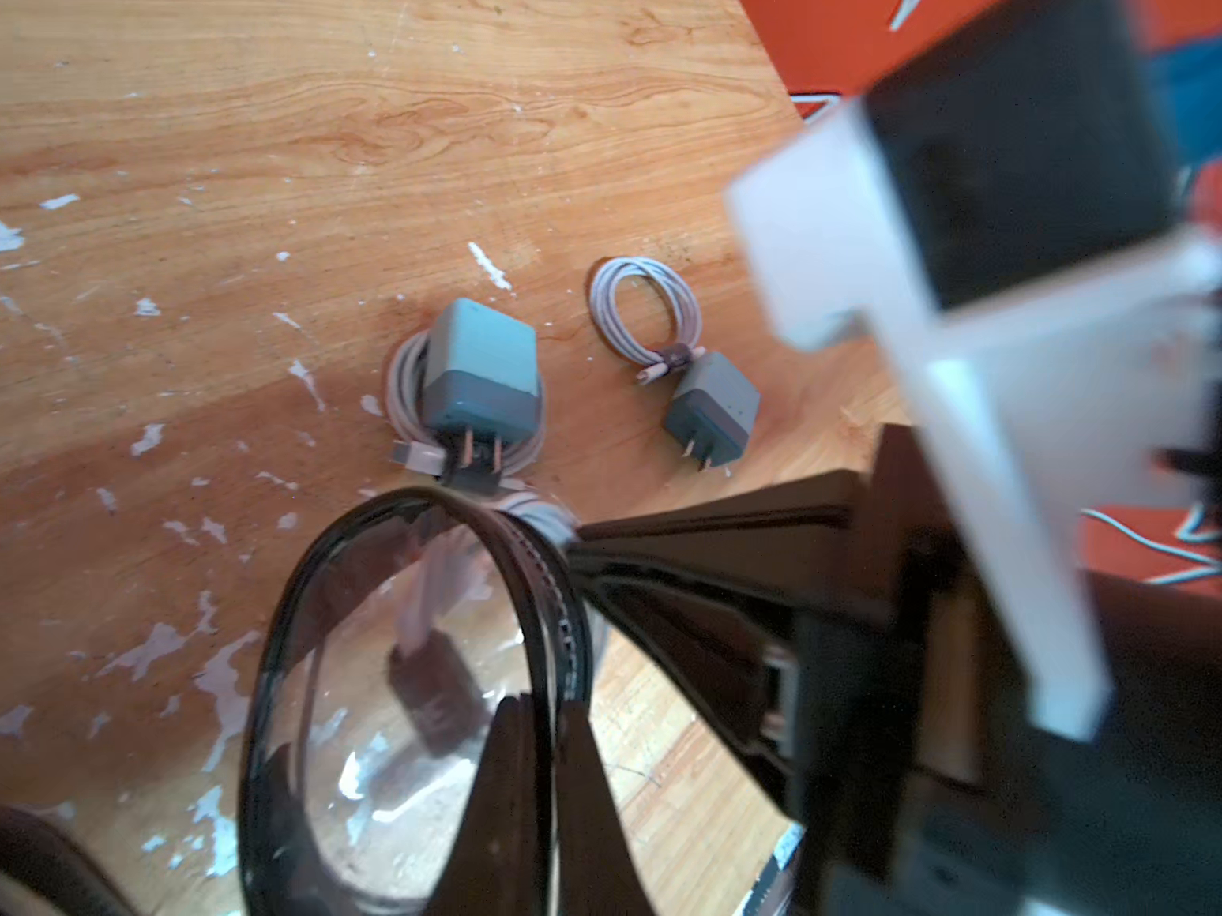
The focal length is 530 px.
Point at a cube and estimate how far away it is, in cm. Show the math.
Position in the image: (710, 408)
Edges: (694, 458), (733, 365)
Span in pixels = sqrt((733 - 694)**2 + (458 - 365)**2) = 101 px
Real span ~ 5.2 cm
Distance = focal length * real span / span in pixels = 530 * 5.2 / 101 = 27.3 cm
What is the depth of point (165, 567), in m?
0.167
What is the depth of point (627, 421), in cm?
27.6
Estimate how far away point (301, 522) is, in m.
0.189
